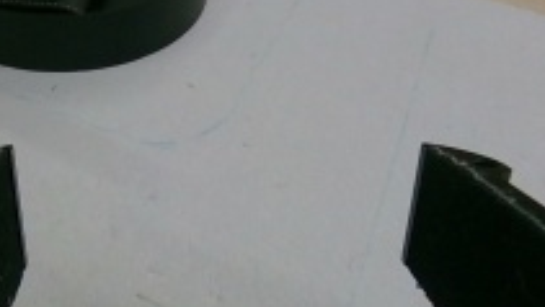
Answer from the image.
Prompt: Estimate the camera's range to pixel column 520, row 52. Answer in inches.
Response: 12.8 in.

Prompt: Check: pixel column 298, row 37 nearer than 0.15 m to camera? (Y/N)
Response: N.

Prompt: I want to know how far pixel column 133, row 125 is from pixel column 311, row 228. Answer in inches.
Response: 3.4 in.

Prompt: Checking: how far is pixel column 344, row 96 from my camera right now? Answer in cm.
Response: 27.5 cm.

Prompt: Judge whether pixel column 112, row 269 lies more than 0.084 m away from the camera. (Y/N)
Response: Y.

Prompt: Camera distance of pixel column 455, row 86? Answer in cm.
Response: 29.5 cm.

